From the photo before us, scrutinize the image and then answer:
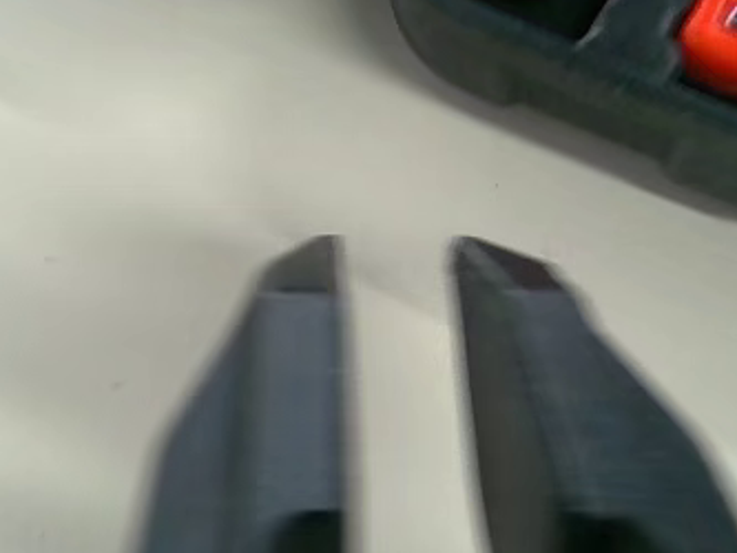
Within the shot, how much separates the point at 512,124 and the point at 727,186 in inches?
1.32

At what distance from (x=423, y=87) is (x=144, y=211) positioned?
0.051 m

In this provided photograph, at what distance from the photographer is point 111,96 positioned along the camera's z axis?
0.501 ft

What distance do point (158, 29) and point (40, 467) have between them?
79 mm

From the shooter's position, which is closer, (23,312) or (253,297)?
(253,297)

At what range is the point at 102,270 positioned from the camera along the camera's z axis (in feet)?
0.468

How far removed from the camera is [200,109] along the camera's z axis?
0.491 ft

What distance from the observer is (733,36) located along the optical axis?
4.96 inches

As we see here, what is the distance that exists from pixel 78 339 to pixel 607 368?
93mm

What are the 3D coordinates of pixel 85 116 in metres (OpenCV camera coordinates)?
(-0.051, -0.029, 0.152)

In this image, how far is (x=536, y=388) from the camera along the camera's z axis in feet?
0.236

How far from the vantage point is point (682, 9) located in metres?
0.129

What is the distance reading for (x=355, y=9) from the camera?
6.01 inches

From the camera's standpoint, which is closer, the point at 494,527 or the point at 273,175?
the point at 494,527

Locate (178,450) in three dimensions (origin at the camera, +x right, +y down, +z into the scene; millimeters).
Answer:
(-15, 14, 69)

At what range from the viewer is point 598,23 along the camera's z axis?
13.0 centimetres

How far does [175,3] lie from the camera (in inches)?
6.20

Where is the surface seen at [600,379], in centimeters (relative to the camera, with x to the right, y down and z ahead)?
(1.9, 0.8, 7.4)

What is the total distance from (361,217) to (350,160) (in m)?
0.011

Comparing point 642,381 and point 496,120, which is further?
point 496,120

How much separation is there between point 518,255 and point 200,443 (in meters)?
0.041
